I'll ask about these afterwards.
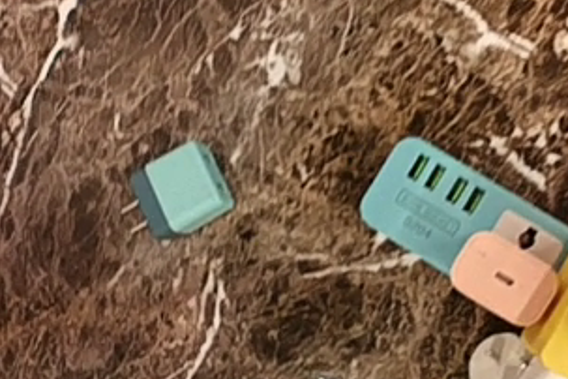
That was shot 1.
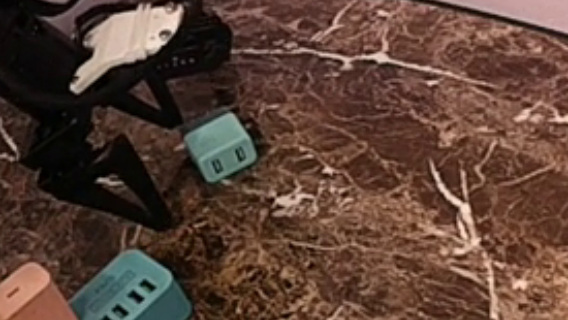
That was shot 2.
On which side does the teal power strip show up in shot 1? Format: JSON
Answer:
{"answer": "right"}
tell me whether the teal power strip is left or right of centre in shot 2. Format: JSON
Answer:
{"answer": "left"}
